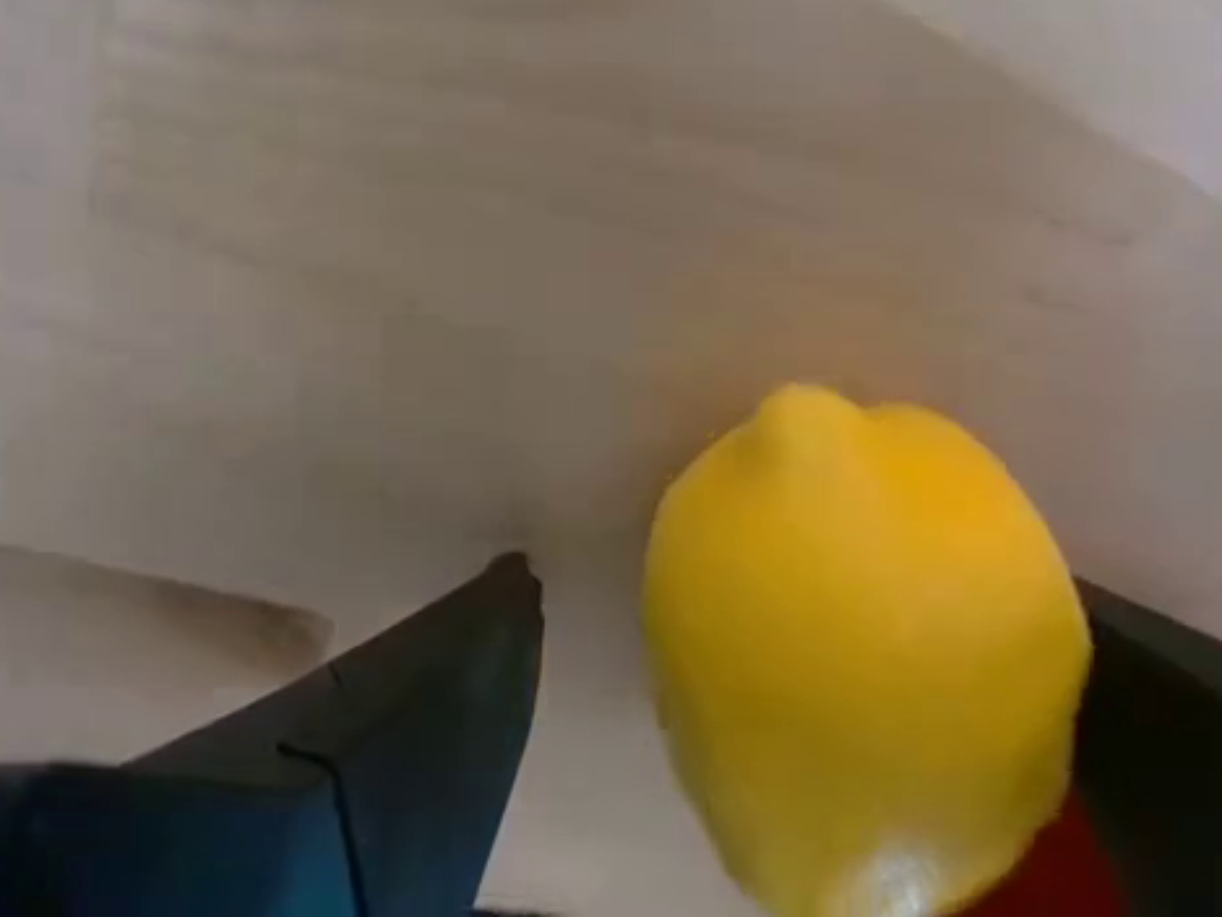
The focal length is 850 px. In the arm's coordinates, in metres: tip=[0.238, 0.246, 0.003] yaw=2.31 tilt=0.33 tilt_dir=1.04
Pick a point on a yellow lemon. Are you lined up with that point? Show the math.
Yellow lemon: pixel (866, 642)
Spot straight below the gripper: (798, 596)
Gap right in the image ≈ 0.000 m
Gap up in the image ≈ 0.021 m (as if seen from straight overhead; perspective puts the point's pixel below the landing spot)
Image right, in the arm's axes = (cos(yaw), sin(yaw)) = (cos(2.31), sin(2.31)) = (-0.674, 0.739)
Image up, in the arm's axes = (-sin(yaw), cos(yaw)) = (-0.739, -0.674)
Move = gap right × image right + gap up × image up = 0.000 × (-0.674, 0.739) + 0.021 × (-0.739, -0.674) = (-0.016, -0.014) m
Target = tip + move = (0.238, 0.246) + (-0.016, -0.014) = (0.222, 0.232) m
Length of the move = √((-0.016)² + (-0.014)²) = 0.021 m
Lined up (within 0.02 m)? 0.021 ≥ 0.02, so no
